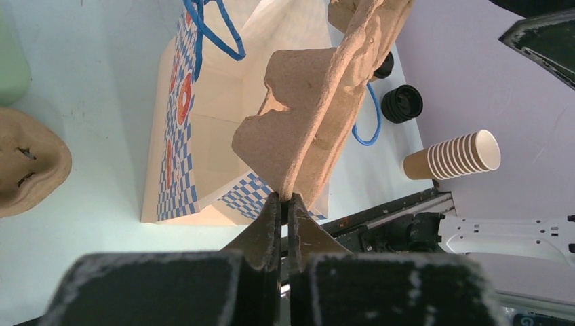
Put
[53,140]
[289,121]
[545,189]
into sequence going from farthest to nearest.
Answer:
[545,189], [53,140], [289,121]

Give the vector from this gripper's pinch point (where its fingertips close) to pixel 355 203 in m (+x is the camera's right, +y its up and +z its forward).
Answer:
(0.153, -0.072, 0.515)

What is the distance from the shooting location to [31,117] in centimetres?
32.5

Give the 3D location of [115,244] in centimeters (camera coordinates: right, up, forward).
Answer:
(-24.3, -11.2, 40.5)

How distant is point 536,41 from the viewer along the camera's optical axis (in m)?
0.17

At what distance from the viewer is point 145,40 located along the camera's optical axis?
479 mm

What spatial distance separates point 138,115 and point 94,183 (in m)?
0.12

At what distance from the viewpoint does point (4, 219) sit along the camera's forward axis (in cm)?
34.9

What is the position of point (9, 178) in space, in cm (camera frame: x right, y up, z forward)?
(-32.6, -1.7, 33.6)

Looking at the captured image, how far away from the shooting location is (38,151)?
0.34 metres

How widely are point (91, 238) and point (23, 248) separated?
68mm

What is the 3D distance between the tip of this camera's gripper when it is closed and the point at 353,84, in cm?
8.8

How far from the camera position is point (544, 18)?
160 millimetres

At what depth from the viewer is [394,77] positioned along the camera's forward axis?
83.4 cm

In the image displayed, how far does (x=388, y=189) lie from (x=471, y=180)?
0.28 meters

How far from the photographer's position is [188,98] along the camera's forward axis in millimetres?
234

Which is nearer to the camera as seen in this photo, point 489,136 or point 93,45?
point 93,45

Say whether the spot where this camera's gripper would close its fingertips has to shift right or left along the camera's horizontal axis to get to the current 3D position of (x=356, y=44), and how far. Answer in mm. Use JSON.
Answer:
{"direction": "right", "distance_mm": 32}

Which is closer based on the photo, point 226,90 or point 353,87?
point 353,87

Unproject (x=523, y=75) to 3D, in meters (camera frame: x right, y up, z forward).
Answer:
(0.562, 0.213, 0.692)

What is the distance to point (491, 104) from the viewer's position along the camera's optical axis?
753mm

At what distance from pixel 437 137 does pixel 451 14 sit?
0.34 meters

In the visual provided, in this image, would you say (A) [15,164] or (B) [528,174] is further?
(B) [528,174]

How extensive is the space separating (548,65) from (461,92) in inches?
28.63

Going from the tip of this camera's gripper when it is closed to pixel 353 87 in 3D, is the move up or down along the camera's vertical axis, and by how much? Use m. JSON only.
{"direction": "up", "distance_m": 0.069}

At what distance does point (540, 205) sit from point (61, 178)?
3.123 ft

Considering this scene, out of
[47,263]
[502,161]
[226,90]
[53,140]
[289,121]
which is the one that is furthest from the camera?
[502,161]
